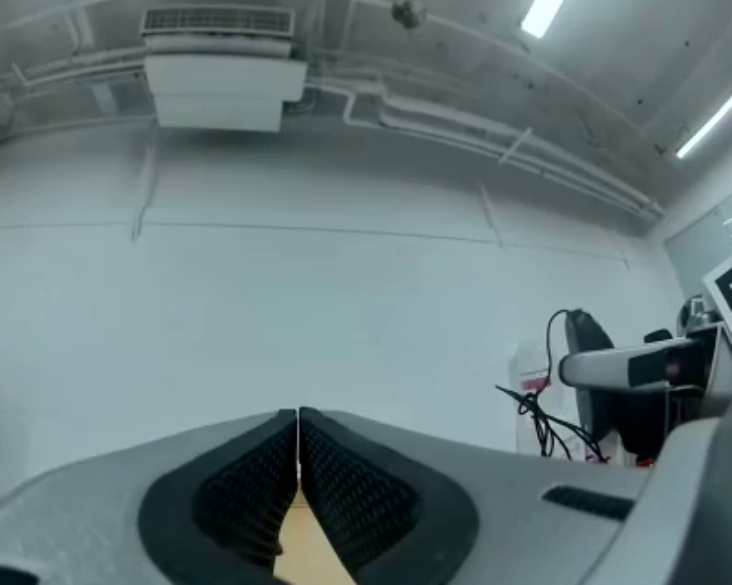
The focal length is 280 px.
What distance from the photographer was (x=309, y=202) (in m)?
1.72

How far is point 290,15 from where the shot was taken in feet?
3.47

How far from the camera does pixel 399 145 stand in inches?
90.10

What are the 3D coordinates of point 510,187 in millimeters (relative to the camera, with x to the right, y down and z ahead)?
(1476, -992, 2653)

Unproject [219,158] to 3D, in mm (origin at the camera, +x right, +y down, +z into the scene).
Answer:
(-981, -948, 1607)

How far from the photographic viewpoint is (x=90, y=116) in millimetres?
1183

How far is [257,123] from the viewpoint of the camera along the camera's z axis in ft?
5.07

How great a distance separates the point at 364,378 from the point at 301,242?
0.84 meters

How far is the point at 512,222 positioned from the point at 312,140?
184.7cm

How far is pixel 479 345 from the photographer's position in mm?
1785

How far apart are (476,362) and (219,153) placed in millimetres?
2204

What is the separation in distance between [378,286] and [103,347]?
154.4 cm

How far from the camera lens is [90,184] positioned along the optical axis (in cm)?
116.3

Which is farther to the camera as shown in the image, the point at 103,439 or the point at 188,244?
the point at 188,244

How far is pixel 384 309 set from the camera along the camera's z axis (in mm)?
1624

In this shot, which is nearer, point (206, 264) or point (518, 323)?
point (206, 264)

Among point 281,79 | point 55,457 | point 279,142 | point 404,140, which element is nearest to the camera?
point 55,457

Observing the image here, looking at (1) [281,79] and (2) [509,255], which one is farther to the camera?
(2) [509,255]

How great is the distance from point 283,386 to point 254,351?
0.734ft

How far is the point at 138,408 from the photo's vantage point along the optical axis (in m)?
0.95

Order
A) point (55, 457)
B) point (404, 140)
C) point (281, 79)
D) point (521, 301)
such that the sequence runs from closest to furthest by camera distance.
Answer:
point (55, 457), point (281, 79), point (521, 301), point (404, 140)

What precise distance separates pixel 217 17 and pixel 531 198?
3.06m

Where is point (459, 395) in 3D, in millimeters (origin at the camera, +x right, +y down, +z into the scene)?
(552, 586, 1608)
